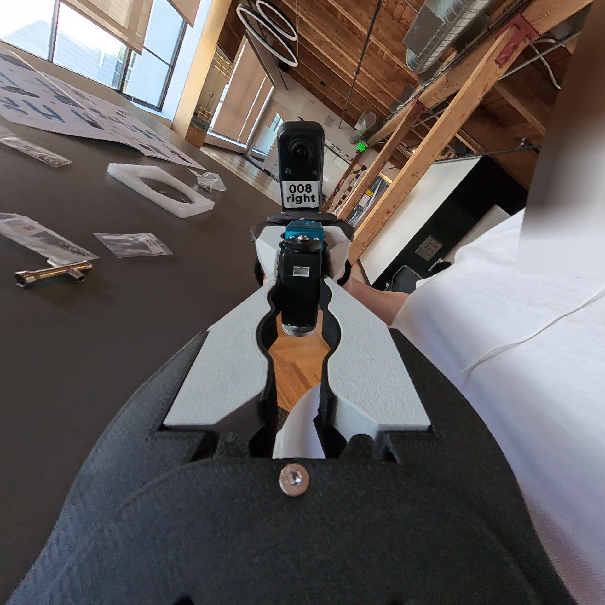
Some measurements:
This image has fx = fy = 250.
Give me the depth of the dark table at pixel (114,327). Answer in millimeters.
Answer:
184 millimeters
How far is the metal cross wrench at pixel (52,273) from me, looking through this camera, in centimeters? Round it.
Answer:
18 centimeters
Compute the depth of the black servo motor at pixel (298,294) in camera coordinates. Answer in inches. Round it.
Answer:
5 inches
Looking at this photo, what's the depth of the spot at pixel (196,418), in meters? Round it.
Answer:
0.07 meters
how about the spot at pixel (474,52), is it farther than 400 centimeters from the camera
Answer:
no
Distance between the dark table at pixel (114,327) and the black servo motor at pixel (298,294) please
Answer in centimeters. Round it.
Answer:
14 centimeters
